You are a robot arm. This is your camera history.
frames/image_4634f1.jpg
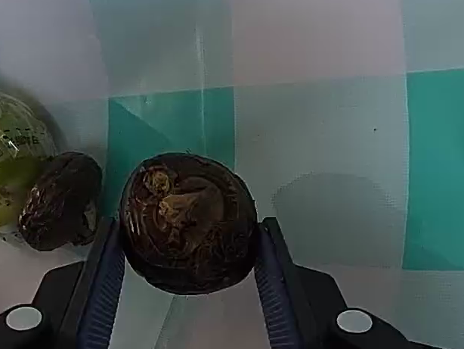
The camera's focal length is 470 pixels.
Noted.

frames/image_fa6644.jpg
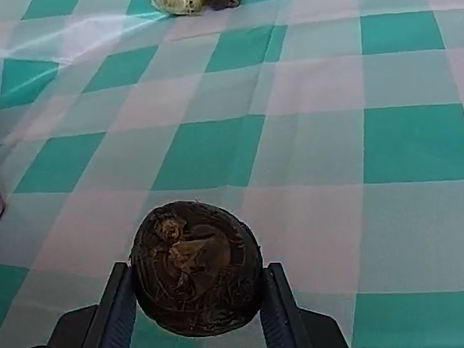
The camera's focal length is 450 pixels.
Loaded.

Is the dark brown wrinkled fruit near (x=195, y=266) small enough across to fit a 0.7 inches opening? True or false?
false
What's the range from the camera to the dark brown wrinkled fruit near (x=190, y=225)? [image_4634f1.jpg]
4.3 inches
